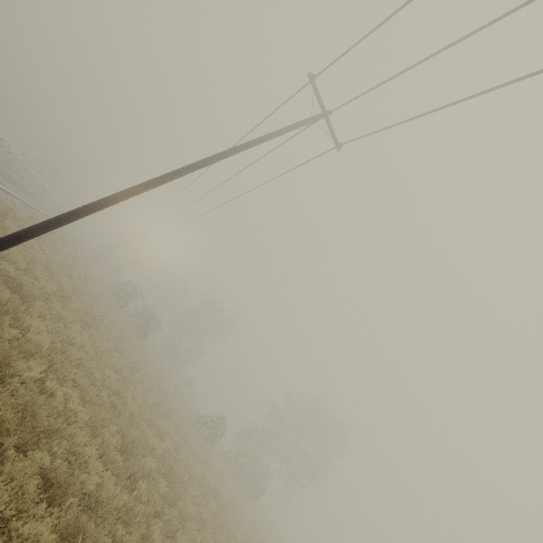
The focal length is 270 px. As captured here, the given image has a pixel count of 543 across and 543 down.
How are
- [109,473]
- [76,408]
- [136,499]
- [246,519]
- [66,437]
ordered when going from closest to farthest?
[66,437]
[109,473]
[76,408]
[136,499]
[246,519]

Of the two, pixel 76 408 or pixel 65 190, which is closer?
pixel 76 408

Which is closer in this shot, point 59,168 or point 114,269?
point 114,269

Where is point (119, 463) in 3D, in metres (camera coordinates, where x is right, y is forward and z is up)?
(-3.77, 6.72, -4.76)

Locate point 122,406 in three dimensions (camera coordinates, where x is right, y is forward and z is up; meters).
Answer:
(-5.44, 9.92, -4.95)

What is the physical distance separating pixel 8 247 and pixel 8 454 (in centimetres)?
437

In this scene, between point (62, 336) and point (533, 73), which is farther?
point (62, 336)

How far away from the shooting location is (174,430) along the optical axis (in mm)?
16344

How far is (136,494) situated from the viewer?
7.11 m

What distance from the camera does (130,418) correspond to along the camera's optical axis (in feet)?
32.8

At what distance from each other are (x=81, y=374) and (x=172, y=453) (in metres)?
6.72

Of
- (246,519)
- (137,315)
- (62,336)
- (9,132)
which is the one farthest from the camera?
(9,132)

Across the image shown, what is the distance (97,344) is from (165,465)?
19.5 feet

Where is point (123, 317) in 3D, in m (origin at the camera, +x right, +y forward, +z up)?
(-14.89, 27.30, -4.65)

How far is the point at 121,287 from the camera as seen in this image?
34219mm

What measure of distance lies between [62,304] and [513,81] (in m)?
15.8

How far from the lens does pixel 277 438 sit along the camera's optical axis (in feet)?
111

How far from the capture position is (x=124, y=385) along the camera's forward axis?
1177 centimetres

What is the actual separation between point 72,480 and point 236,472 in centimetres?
2822

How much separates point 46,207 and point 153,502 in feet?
104
